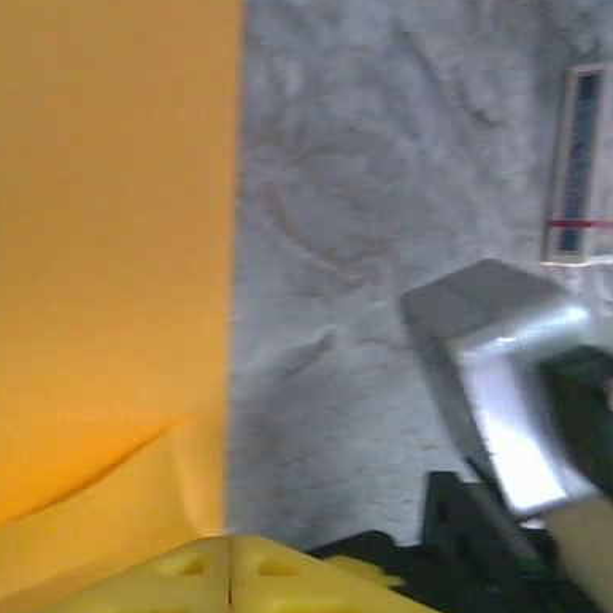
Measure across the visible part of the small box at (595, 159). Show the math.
Real size ≈ 8.8 cm
Endpoints: (581, 265), (609, 63)
Apparent size = √((609 − 581)² + (265 − 63)²) = 204 px
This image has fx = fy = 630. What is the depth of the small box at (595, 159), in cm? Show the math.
Depth = focal length × real size / apparent size = 630 × 8.8 / 204 = 27.2 cm
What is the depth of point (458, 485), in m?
0.167
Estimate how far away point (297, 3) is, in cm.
14.8
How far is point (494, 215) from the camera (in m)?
0.248
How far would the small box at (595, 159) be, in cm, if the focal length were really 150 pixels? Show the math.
Depth = focal length × real size / apparent size = 150 × 8.8 / 204 = 6.5 cm
